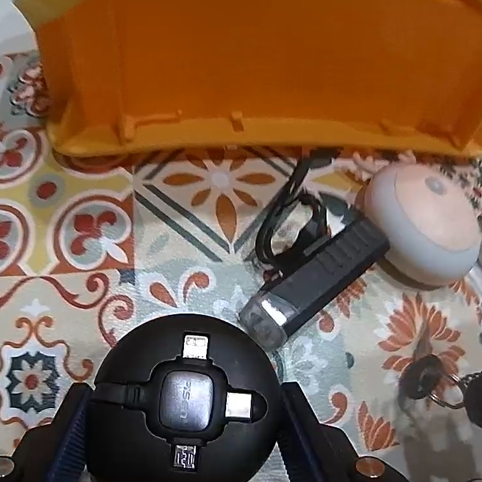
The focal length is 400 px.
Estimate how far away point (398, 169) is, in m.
0.179
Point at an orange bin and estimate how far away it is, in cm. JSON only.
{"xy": [355, 33], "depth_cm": 14.3}
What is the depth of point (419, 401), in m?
0.159
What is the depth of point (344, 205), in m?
0.201
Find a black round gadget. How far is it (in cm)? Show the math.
Position in the image: (186, 404)
Edges: (95, 388), (276, 431)
Apparent span = sqrt((276 - 95)^2 + (431 - 388)^2) = 186 px
Physical span: about 5.2 cm
Distance from the camera = focal length * physical span / apparent span = 400 * 5.2 / 186 = 11.2 cm
